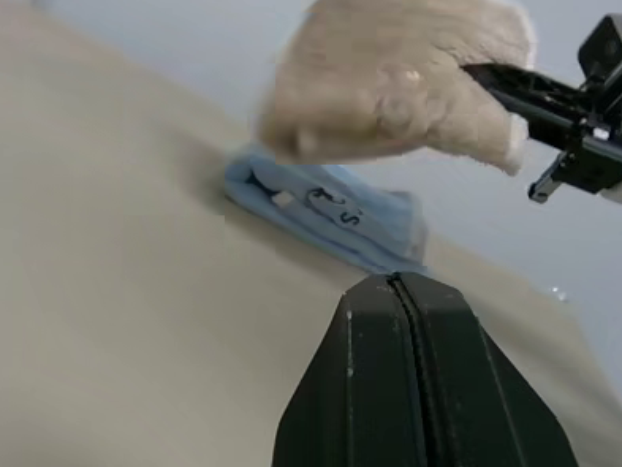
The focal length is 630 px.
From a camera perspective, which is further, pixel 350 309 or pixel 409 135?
pixel 409 135

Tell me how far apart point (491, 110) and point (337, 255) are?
173 mm

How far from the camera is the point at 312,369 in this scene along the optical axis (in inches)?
2.89

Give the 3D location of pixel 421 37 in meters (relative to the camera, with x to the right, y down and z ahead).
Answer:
(0.053, -0.094, 0.297)

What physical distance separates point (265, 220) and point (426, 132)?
0.178m

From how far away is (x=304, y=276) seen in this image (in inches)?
14.65

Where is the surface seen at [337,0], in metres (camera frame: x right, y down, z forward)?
(0.014, -0.116, 0.310)

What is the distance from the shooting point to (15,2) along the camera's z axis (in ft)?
2.546

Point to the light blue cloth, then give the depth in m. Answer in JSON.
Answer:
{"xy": [322, 198], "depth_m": 0.429}

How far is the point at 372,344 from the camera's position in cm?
7.0

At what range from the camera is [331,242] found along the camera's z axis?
432 millimetres

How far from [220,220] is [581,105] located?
0.715 feet

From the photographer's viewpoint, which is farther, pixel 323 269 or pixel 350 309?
pixel 323 269

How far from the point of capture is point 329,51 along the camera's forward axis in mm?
296

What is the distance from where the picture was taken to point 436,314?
0.247 ft

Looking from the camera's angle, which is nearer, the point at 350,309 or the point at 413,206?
the point at 350,309

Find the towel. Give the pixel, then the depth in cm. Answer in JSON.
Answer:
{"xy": [396, 67], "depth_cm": 28.8}

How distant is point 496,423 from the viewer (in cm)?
6.2

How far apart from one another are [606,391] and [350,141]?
292 mm
